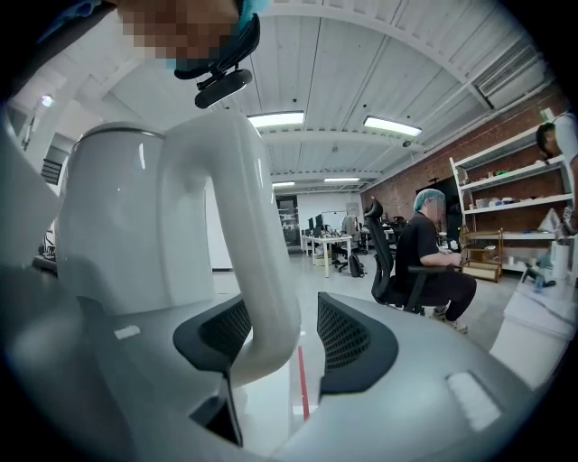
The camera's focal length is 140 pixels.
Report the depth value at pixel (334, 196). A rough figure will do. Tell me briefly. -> From the lens, pixel (334, 196) is about 15 feet away.
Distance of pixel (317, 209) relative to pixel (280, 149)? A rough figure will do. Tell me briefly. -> Between pixel (280, 149) and pixel (317, 209), the distance is 8 feet.
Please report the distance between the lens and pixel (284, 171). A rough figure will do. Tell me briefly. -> Pixel (284, 171) has a depth from the camera of 14 feet.
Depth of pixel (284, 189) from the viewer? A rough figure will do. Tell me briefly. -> The depth of pixel (284, 189) is 15 feet.
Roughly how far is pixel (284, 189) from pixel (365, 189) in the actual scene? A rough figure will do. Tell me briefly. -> The estimated distance from pixel (365, 189) to pixel (284, 189) is 10 feet.
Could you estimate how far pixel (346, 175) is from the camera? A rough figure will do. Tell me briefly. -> The scene depth at pixel (346, 175) is 14 feet.
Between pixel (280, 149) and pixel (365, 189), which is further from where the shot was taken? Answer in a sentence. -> Ranking pixel (365, 189) and pixel (280, 149) by depth, the farther comes out as pixel (365, 189).
